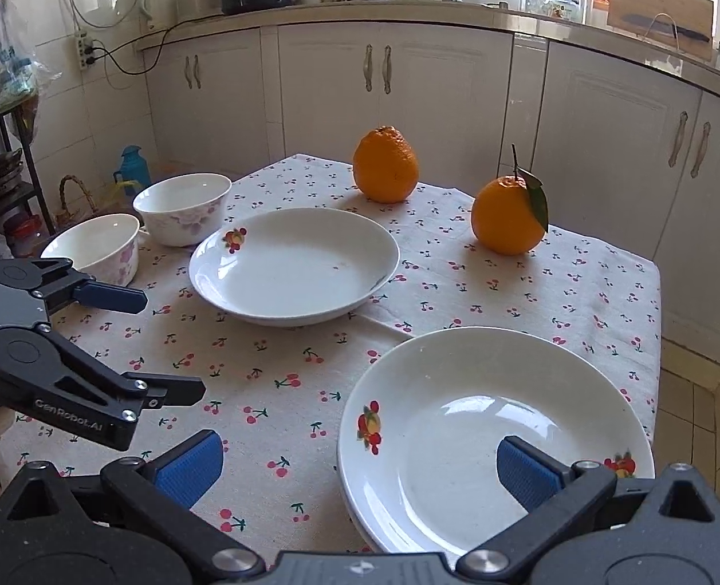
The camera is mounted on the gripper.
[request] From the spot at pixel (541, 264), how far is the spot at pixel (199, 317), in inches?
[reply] approximately 13.4 in
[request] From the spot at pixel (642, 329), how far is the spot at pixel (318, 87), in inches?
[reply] approximately 46.6 in
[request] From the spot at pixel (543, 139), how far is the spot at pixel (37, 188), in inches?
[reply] approximately 61.3 in
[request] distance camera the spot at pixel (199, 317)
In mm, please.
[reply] approximately 345 mm
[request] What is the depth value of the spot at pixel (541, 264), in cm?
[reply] approximately 42.1 cm
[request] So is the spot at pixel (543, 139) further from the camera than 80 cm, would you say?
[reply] yes
